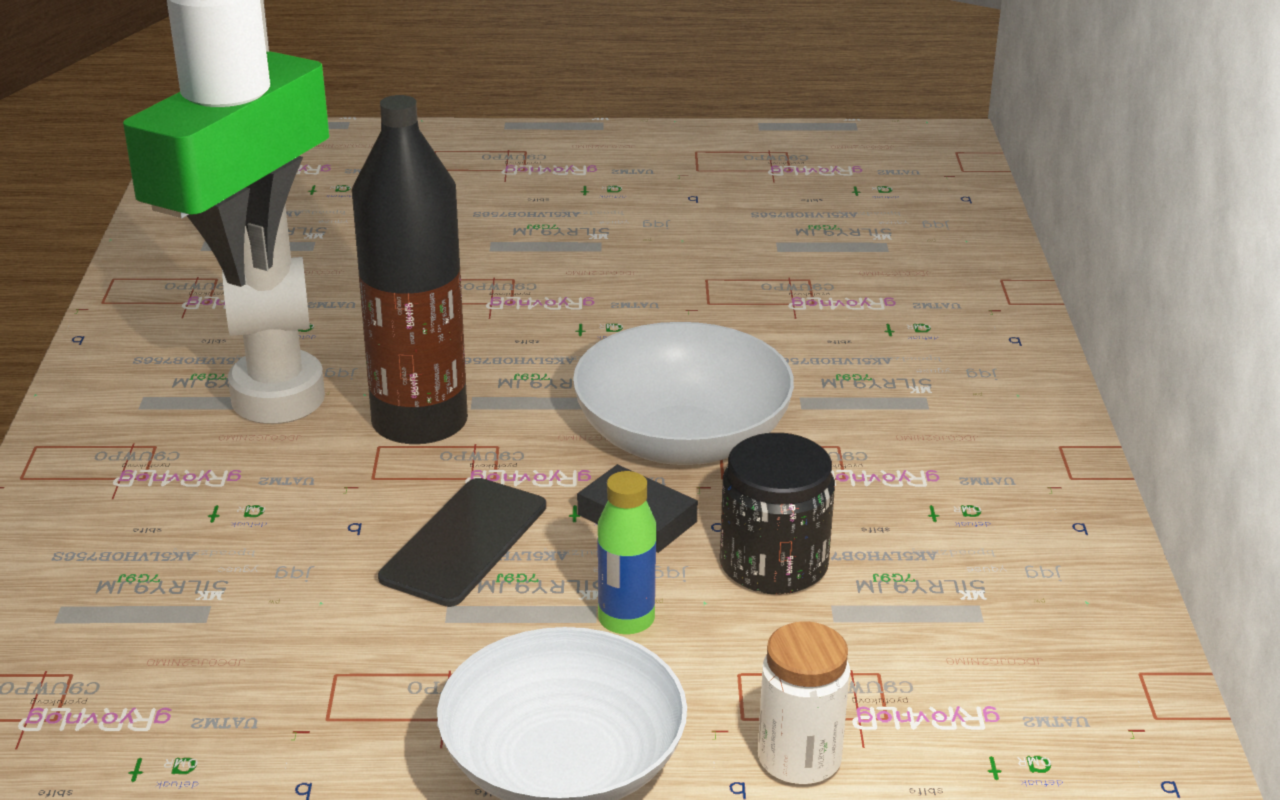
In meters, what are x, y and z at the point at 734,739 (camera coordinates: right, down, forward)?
(0.069, 0.246, 1.353)

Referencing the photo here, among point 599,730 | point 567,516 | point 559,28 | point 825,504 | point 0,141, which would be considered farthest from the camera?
point 559,28

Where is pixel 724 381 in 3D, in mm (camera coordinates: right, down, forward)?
(78, -17, 1727)

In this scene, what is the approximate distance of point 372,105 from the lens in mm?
4361

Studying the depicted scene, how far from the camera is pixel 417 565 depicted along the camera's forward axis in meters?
1.51

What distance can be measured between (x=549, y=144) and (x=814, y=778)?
1077 millimetres

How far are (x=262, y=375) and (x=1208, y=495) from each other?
82.2cm

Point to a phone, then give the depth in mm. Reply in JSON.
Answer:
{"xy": [462, 542], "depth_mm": 1534}

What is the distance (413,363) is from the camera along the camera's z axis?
1622 mm

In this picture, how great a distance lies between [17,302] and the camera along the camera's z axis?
11.746ft

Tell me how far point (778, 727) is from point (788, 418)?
471 mm

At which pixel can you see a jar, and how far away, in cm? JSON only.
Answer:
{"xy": [777, 513], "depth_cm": 144.3}

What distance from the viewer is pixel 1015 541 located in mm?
1554

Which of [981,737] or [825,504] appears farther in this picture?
[825,504]

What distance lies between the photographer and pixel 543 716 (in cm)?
136.5

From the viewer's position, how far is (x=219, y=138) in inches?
44.77

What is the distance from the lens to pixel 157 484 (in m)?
1.61

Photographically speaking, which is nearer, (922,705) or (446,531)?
(922,705)

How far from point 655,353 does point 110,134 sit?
9.239ft
